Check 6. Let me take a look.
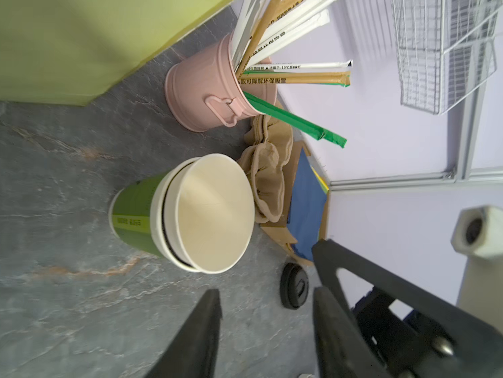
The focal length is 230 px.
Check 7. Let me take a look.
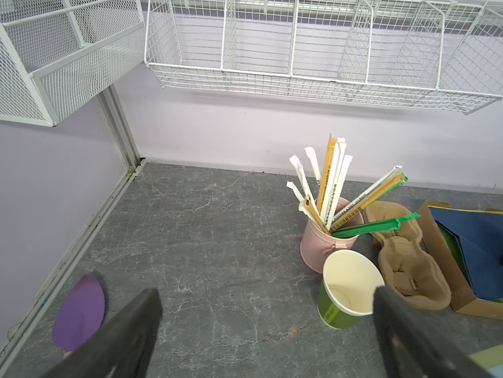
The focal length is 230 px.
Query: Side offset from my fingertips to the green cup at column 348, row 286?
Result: 6.0 in to the right
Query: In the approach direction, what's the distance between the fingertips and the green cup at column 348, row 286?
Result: 8.2 in
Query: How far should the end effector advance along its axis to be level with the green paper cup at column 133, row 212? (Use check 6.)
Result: 3.6 in
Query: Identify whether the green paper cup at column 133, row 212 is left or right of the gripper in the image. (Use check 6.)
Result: left
